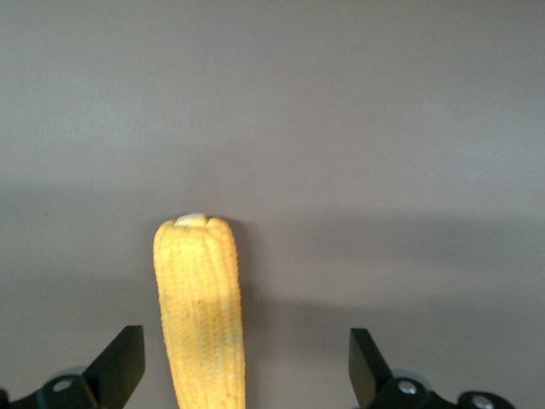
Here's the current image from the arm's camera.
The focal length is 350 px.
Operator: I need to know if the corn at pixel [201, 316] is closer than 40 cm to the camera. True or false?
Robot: true
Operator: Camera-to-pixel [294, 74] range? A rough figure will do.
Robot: About 23 cm.
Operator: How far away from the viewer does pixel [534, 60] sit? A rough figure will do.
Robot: Roughly 22 cm.
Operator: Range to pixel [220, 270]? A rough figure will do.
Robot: It's 20 cm away.
